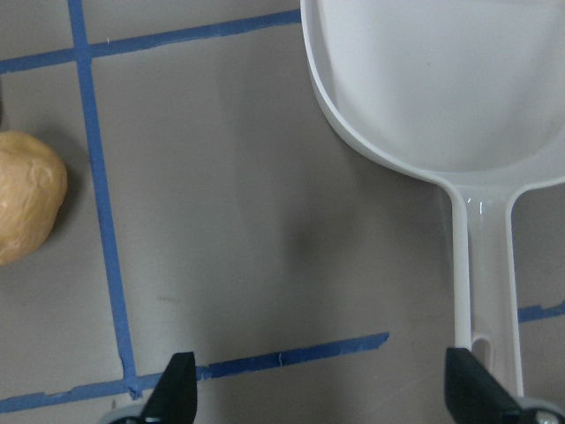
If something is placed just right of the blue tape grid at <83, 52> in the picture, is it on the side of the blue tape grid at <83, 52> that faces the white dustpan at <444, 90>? yes
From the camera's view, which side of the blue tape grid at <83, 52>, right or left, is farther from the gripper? left
